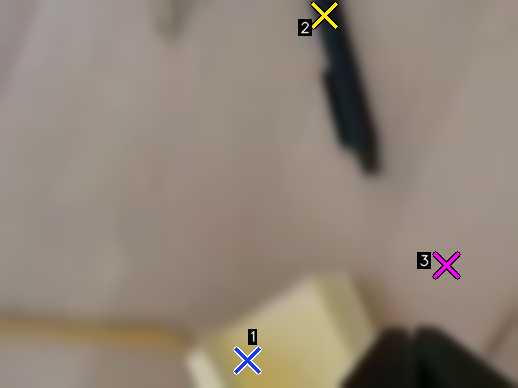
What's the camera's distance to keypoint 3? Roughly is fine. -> approximately 22 cm
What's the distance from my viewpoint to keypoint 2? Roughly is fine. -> approximately 24 cm
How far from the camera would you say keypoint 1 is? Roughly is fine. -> approximately 21 cm
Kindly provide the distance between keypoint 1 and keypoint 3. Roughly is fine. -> approximately 7 cm
